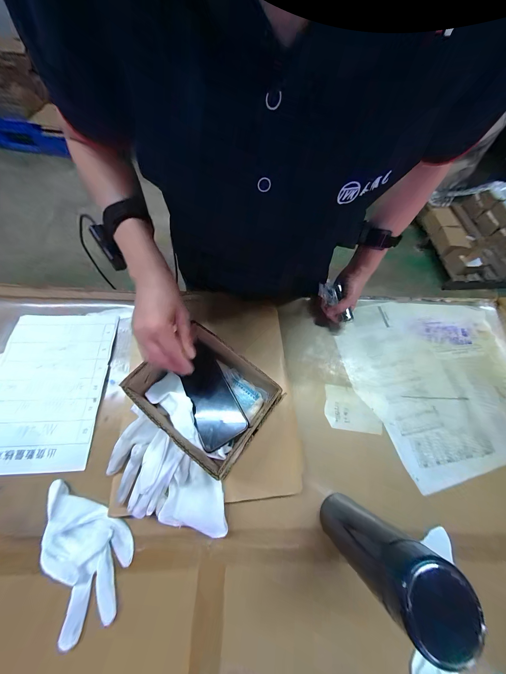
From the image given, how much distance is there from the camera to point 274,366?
1.564 ft

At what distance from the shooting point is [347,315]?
48.7 cm

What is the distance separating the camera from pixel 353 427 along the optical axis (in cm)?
42.7

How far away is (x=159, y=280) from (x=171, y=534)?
1.361ft

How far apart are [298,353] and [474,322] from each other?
0.450 meters

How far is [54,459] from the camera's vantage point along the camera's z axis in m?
0.379

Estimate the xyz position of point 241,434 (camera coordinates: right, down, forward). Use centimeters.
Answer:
(-1.7, 15.3, 34.5)

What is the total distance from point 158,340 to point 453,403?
1.877ft

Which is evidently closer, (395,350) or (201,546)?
(201,546)

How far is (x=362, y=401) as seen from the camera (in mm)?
449

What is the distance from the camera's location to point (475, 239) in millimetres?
1687

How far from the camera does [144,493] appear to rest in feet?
1.060

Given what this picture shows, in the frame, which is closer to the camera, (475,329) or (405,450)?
(405,450)

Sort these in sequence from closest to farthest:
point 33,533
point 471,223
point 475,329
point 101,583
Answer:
point 101,583, point 33,533, point 475,329, point 471,223

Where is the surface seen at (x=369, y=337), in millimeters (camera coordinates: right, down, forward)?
(266, 1, 504)

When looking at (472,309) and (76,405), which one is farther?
(472,309)

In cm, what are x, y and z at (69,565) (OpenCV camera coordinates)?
(-26.4, 32.9, 31.6)

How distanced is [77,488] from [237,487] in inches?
10.43

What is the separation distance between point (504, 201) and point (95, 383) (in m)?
2.942

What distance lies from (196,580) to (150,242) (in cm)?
50.8

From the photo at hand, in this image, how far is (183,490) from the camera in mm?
341

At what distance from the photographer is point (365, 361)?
485 millimetres

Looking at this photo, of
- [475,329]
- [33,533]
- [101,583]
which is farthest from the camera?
[475,329]
